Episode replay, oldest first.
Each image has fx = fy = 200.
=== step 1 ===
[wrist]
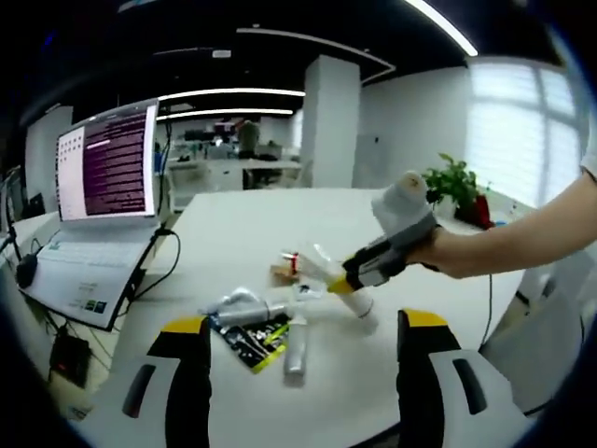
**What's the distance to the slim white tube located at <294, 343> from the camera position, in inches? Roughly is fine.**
The z-distance from the camera to the slim white tube located at <294, 343> is 9 in.

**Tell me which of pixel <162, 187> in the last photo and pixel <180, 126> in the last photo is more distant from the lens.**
Of pixel <162, 187> in the last photo and pixel <180, 126> in the last photo, the more distant from the viewpoint is pixel <180, 126> in the last photo.

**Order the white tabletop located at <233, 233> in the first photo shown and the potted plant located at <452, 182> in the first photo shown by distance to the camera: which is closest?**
Comparing the white tabletop located at <233, 233> in the first photo shown and the potted plant located at <452, 182> in the first photo shown, the smaller distance from the camera belongs to the white tabletop.

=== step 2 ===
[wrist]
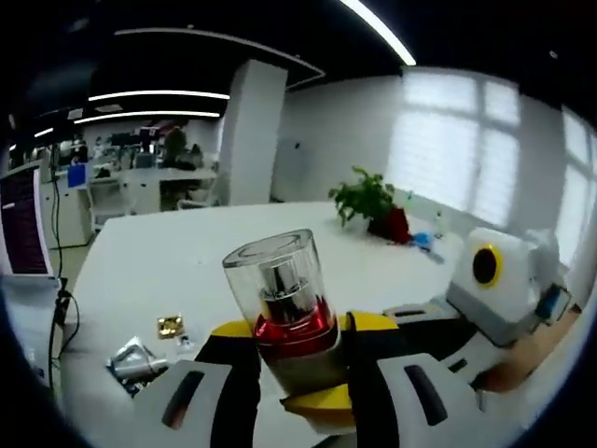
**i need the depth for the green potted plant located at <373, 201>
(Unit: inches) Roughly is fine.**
The distance from the camera to the green potted plant located at <373, 201> comes out to 39 in.

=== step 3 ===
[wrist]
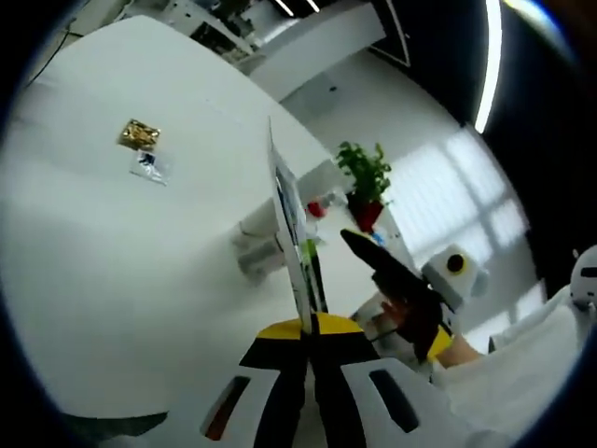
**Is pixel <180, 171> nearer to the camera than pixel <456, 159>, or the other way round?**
From the camera's viewpoint, the closer of pixel <456, 159> and pixel <180, 171> is pixel <180, 171>.

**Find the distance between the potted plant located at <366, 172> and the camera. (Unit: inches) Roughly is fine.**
The camera sees the potted plant located at <366, 172> at a depth of 38 in.

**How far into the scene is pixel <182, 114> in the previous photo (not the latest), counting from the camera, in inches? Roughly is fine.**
The distance from the camera to pixel <182, 114> in the previous photo (not the latest) is 167 in.

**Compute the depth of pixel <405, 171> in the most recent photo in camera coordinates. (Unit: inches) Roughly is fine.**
In camera coordinates, pixel <405, 171> in the most recent photo has a depth of 88 in.

